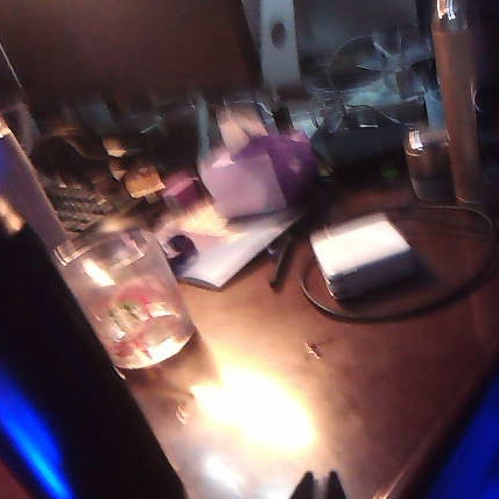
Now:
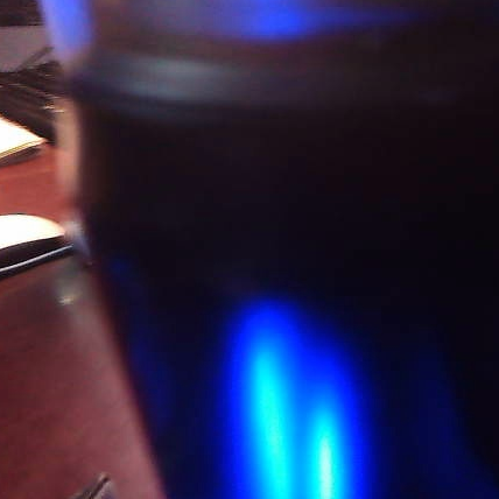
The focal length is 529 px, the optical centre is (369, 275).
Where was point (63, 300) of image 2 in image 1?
hidden
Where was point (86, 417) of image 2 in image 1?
hidden
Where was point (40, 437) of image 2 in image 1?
out of view
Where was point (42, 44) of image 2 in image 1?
out of view
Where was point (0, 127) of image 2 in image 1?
out of view
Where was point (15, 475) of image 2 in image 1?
out of view
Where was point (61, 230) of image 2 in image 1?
hidden
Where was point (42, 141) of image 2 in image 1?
out of view
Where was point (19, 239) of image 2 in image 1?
out of view
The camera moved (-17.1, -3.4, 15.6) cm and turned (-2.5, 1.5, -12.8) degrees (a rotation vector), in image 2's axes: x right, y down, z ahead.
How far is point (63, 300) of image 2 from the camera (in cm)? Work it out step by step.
In image 1: hidden, so can't triangulate
Estimated depth ≈ 32.7 cm
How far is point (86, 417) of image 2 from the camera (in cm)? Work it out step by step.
In image 1: hidden, so can't triangulate
Estimated depth ≈ 24.5 cm
